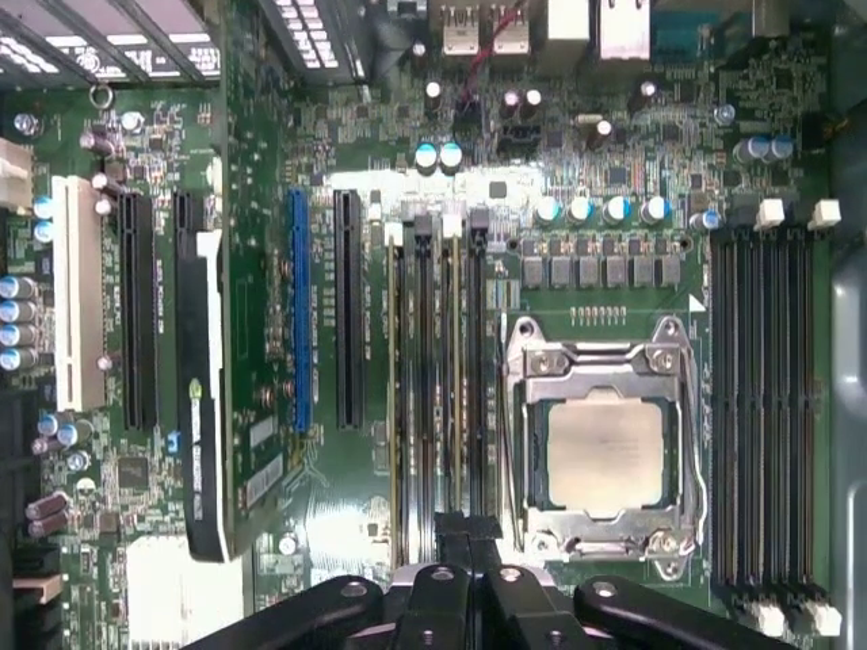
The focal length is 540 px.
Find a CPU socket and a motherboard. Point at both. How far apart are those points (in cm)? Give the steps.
CPU socket: at (610, 484), depth ≈ 20.0 cm
Motherboard: at (314, 318), depth ≈ 20.8 cm
Offset across the image ≈ 12.8 cm
Depth offset = 20.8 - 20.0 = 0.8 cm
Straight-line distance = sqrt(offset across the image^2 + depth offset^2) = sqrt(12.8^2 + 0.8^2) = 12.8 cm
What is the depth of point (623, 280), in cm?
20.0
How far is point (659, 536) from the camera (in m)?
0.20
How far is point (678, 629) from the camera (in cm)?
9.4
